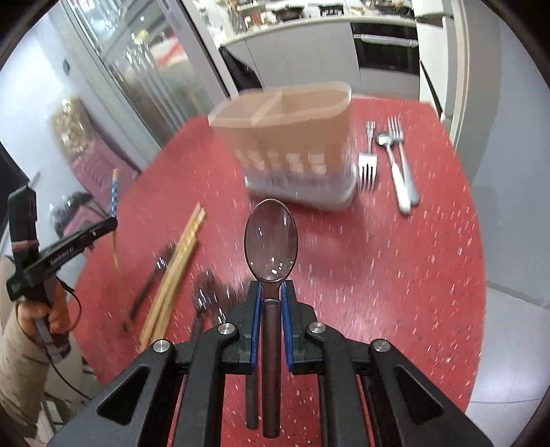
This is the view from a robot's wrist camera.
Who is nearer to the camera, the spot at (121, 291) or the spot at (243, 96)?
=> The spot at (243, 96).
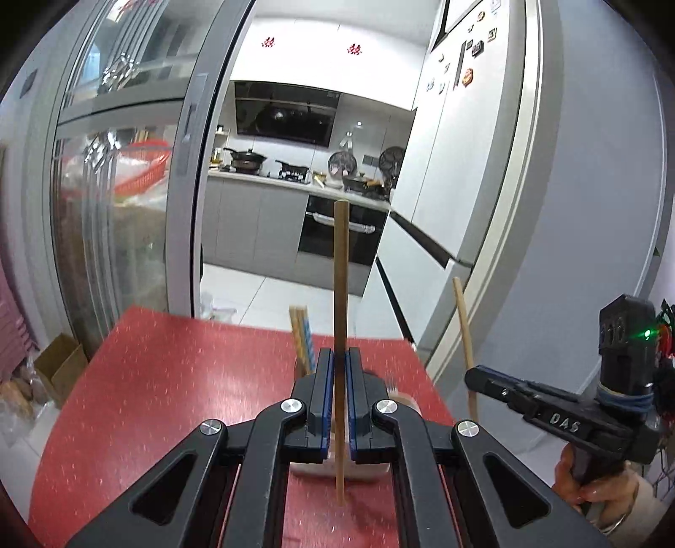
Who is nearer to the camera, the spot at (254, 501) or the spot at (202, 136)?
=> The spot at (254, 501).
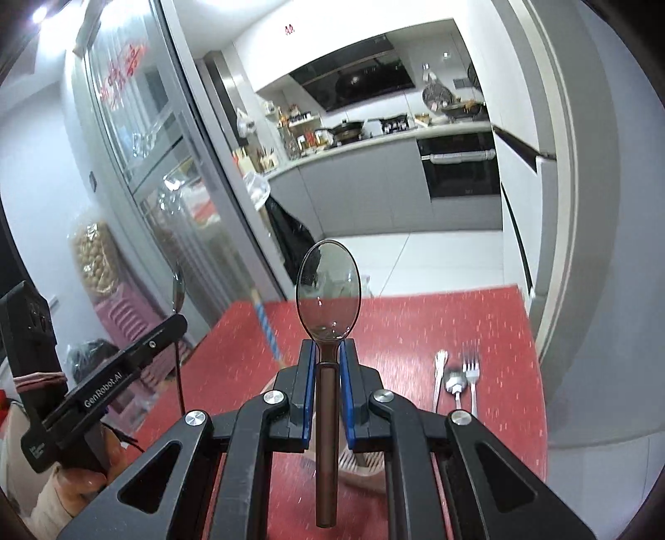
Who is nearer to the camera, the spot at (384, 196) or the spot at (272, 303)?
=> The spot at (272, 303).
